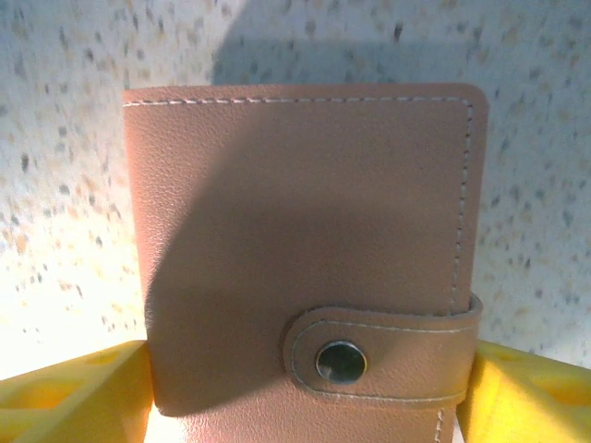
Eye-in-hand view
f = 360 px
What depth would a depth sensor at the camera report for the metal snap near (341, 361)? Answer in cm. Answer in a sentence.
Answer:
I'd say 7.2 cm.
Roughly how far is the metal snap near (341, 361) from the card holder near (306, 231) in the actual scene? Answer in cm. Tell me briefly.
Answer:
About 2.7 cm, straight-line.
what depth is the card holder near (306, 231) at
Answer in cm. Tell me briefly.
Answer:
7.0 cm from the camera.
